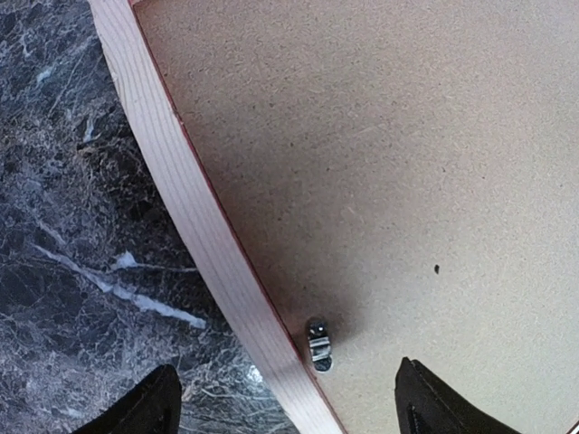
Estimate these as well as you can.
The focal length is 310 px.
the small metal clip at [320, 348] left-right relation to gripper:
right
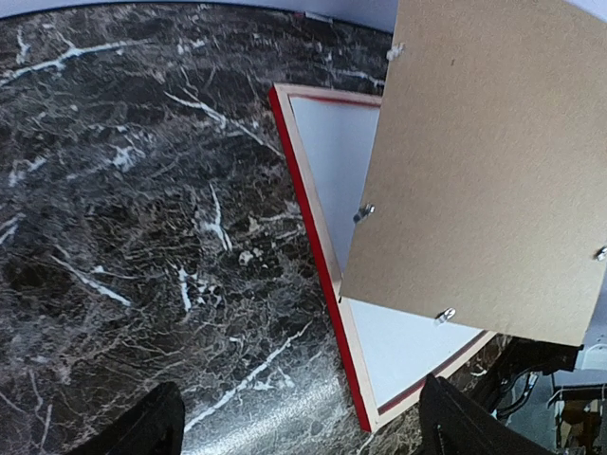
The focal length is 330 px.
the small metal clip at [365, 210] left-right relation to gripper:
right
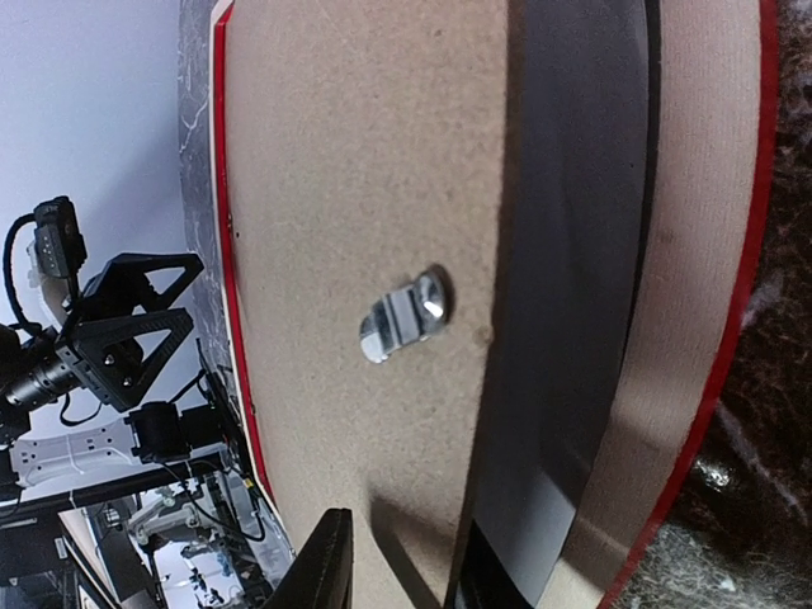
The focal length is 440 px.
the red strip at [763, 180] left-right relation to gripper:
right
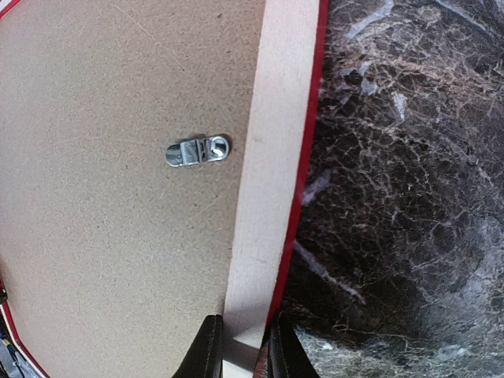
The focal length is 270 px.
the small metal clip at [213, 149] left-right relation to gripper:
left
